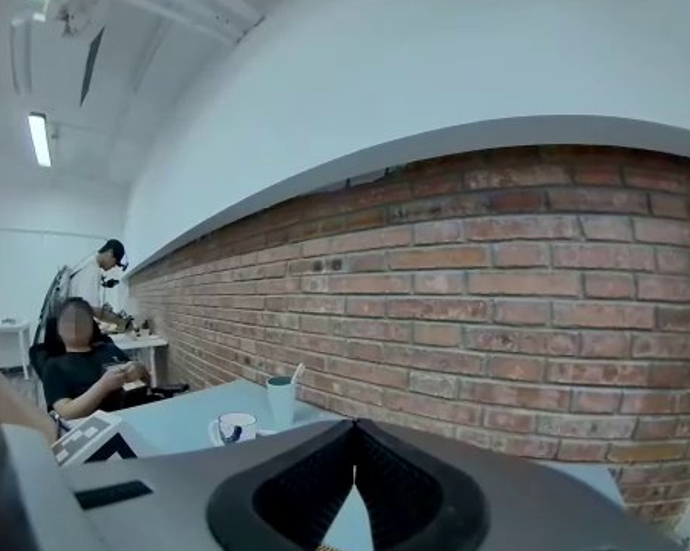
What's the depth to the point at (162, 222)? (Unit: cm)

Approximately 135.6 cm.

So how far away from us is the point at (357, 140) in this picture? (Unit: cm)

Approximately 48.4 cm.

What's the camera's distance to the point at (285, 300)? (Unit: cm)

Approximately 75.5 cm.

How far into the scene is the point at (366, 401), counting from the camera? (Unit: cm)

Approximately 55.0 cm.

